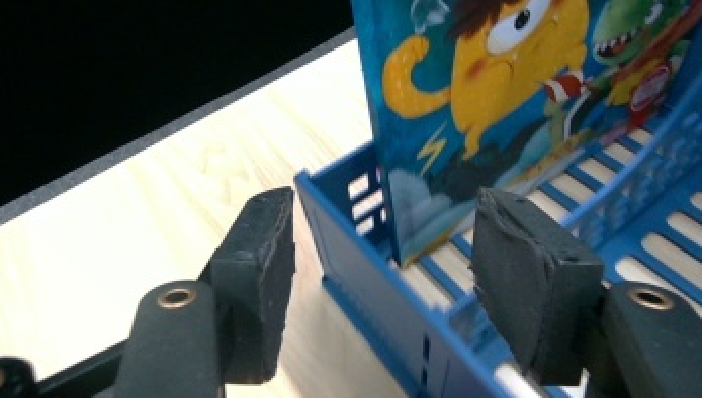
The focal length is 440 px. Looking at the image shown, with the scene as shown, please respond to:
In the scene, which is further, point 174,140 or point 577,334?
point 174,140

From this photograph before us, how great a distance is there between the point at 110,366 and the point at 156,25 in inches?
40.76

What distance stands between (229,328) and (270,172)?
0.26m

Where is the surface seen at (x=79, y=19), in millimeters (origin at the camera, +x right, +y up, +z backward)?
(-523, 348, -829)

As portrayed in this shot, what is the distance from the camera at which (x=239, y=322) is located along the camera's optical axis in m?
0.07

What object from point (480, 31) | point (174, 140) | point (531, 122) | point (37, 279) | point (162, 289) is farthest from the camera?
point (174, 140)

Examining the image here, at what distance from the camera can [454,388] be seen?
161 millimetres

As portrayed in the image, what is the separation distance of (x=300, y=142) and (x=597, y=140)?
0.21 metres

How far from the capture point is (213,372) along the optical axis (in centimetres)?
5.2

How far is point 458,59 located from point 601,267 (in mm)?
128

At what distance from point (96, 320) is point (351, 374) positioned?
0.523 feet

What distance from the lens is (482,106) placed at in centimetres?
20.3

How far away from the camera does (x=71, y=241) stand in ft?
1.00

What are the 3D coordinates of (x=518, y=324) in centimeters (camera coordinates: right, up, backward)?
(3.0, -2.3, -8.0)

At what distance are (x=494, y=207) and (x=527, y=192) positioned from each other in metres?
0.20

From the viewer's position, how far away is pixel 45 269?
0.29 m

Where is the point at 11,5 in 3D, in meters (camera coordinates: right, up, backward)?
(-0.594, 0.340, -0.748)

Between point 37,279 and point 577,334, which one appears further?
point 37,279

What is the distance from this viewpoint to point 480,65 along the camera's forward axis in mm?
186

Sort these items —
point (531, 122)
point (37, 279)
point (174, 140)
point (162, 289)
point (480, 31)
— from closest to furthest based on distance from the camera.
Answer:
point (162, 289), point (480, 31), point (531, 122), point (37, 279), point (174, 140)

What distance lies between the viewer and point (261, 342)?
0.07 meters

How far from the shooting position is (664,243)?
0.821 ft

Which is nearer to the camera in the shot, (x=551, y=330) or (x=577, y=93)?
(x=551, y=330)
